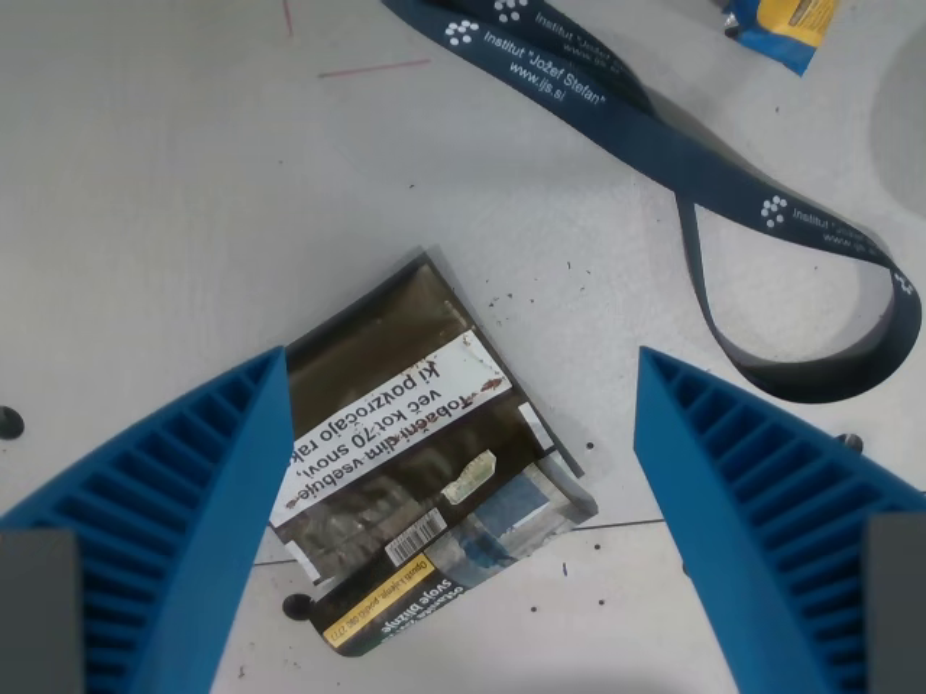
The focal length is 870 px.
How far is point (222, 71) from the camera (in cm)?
35.0
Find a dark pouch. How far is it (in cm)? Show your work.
Pixel: (420, 477)
Edge pixels: (295, 343), (466, 588)
Size in the image = sqrt((466 - 295)**2 + (588 - 343)**2) = 299 px
Real size ~ 14.4 cm
Depth = focal length * real size / size in the image = 870 * 14.4 / 299 = 41.9 cm
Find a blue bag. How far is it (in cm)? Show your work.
Pixel: (784, 26)
Edge pixels: (732, 37), (822, 37)
Size in the image = 822 - 732 = 90 px
Real size ~ 3.4 cm
Depth = focal length * real size / size in the image = 870 * 3.4 / 90 = 32.9 cm
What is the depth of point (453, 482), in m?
0.414
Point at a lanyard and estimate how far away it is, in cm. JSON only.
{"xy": [680, 159], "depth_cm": 35.0}
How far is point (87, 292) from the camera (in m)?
0.389
